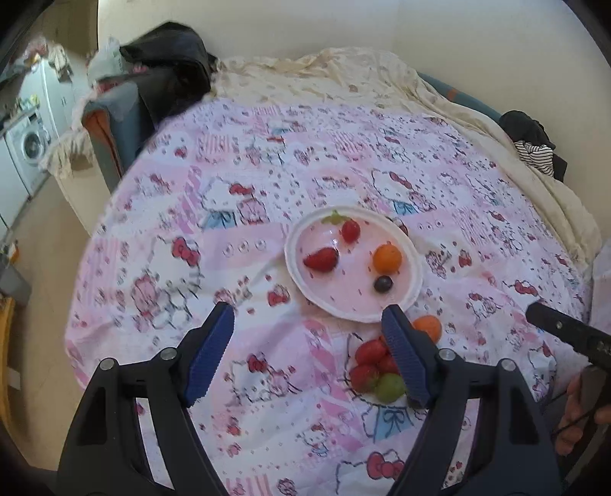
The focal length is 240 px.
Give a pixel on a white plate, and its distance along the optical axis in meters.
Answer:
(292, 263), 0.296 meters

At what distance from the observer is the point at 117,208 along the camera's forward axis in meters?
0.277

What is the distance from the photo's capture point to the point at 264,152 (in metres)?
0.479

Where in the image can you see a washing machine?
(31, 149)

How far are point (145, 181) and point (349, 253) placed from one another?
36.0cm

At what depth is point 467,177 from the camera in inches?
21.00

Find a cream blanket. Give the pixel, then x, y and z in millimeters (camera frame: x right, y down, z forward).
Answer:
(325, 76), at (101, -957, 1086)

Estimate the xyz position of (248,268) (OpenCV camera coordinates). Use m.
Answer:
(-0.077, 0.030, 0.296)

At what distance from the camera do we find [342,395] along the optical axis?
207mm

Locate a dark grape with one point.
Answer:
(383, 283)

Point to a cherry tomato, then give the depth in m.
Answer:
(350,231), 0.351 m

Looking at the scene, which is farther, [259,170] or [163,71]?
[163,71]

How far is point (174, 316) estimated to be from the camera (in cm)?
23.8

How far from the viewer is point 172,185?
34.1cm

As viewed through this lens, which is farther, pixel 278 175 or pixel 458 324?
pixel 278 175

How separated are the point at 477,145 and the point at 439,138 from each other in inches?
7.64

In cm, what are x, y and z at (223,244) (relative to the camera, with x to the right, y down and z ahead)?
(-11.3, -0.1, 30.5)

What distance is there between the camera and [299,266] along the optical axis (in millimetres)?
307

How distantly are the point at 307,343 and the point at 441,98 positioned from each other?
1306 millimetres

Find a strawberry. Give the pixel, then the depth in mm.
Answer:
(322, 260), 307 mm

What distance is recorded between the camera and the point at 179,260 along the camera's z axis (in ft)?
0.890

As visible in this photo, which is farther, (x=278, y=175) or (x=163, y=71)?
(x=163, y=71)

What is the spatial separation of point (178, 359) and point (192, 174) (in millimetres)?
386
